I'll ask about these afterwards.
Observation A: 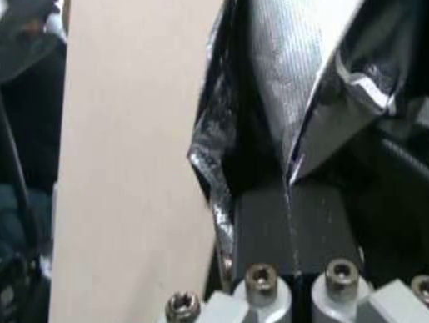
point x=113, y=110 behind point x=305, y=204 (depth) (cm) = 49
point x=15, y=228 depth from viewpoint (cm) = 109
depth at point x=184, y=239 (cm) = 51
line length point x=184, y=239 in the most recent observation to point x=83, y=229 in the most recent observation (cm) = 23
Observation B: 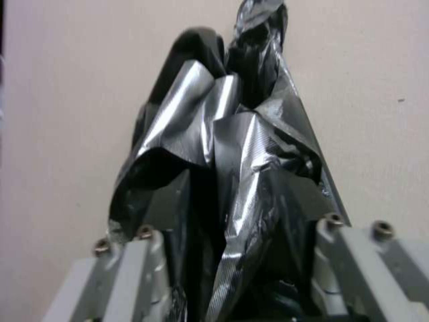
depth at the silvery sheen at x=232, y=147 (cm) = 13
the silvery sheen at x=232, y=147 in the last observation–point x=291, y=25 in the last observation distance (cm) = 20
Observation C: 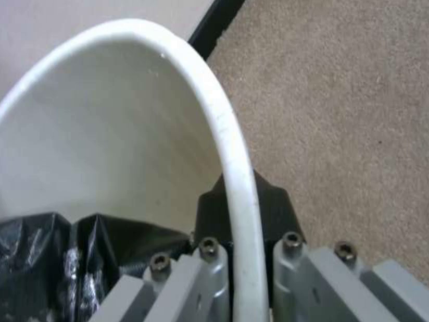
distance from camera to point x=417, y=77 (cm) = 33
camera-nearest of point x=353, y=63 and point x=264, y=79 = point x=353, y=63
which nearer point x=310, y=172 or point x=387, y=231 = point x=387, y=231
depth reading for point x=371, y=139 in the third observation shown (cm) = 34
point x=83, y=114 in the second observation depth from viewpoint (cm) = 41
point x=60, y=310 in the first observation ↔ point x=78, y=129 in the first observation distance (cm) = 23
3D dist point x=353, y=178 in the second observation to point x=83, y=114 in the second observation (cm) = 44
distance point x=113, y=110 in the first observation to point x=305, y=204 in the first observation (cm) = 52
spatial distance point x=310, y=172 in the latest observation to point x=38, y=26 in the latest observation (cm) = 40
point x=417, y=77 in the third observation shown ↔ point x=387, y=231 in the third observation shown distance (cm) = 17
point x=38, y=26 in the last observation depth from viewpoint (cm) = 34
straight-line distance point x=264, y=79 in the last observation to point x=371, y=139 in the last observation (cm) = 18
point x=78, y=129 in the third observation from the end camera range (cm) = 68
